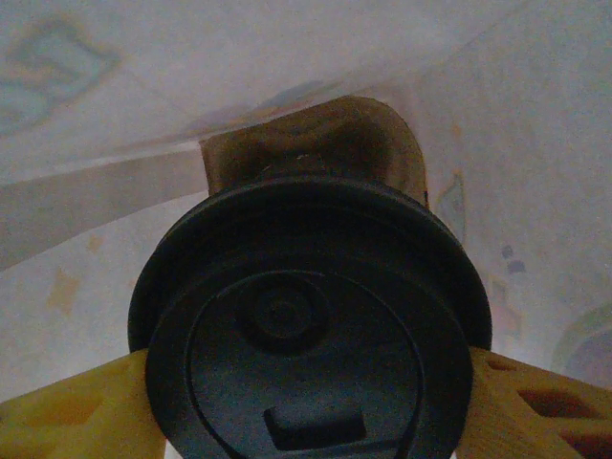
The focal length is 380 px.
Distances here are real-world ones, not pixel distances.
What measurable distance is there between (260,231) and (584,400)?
0.066 m

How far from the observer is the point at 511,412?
6.3 centimetres

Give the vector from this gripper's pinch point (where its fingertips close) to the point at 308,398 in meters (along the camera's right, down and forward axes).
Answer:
(0.000, 0.000, -0.014)

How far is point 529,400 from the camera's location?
0.228 feet

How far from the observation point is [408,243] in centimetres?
7.9

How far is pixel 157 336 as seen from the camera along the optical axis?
73 millimetres

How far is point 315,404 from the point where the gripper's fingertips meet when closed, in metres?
0.014

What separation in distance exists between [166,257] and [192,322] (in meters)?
0.018

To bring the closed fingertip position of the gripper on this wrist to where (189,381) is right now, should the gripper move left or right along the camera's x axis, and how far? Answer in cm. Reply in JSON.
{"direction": "left", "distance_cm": 2.4}

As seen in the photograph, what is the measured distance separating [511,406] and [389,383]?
0.021 m

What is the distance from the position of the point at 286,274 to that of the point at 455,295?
0.038 metres

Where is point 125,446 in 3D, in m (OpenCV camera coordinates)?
(-0.033, 0.040, 0.069)

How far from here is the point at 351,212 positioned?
7.9 centimetres

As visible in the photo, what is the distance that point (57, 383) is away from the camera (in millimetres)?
74

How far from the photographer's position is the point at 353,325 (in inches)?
2.87

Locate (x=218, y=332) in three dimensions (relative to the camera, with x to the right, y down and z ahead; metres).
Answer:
(-0.017, 0.020, 0.075)

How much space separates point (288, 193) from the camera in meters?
0.077

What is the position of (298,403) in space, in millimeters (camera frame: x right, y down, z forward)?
(-1, 36, 79)

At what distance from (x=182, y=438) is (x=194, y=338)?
0.96 inches

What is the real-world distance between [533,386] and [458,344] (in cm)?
1.6

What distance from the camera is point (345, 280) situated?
0.230ft
